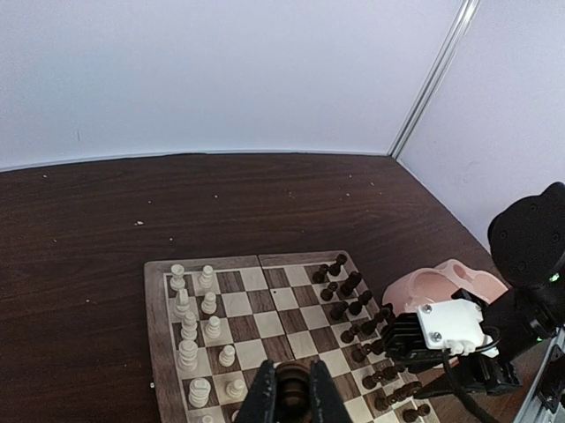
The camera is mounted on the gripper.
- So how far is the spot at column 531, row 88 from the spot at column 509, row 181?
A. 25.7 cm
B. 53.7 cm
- A. 25.7 cm
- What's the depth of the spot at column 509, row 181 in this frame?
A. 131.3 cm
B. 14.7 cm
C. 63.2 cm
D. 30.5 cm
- C. 63.2 cm
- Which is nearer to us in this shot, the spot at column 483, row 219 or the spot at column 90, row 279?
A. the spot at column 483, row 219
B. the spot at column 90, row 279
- B. the spot at column 90, row 279
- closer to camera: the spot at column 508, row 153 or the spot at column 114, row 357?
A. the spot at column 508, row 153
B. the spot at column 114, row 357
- B. the spot at column 114, row 357
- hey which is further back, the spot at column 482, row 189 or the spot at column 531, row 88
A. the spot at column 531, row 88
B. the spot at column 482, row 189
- B. the spot at column 482, row 189
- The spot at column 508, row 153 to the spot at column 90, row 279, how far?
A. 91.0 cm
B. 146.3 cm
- A. 91.0 cm
